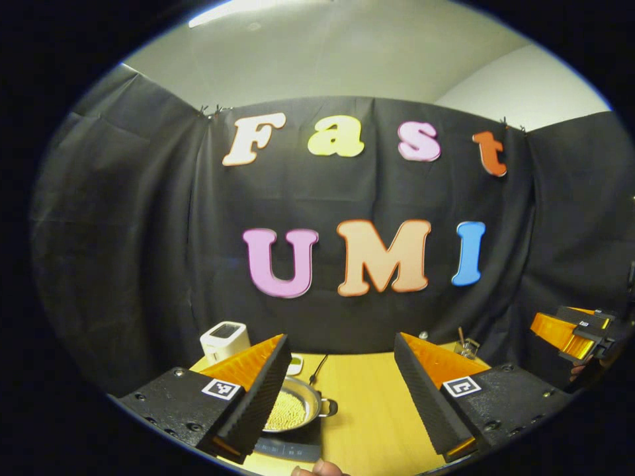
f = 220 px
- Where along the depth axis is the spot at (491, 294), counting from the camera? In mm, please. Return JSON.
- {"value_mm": 669}
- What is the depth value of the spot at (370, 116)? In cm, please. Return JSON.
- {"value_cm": 72.1}
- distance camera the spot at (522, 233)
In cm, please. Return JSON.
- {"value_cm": 61.0}
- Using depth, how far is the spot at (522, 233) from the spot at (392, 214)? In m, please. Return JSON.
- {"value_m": 0.645}
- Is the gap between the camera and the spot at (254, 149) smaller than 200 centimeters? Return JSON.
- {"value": true}
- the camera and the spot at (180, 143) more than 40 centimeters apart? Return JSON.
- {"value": true}
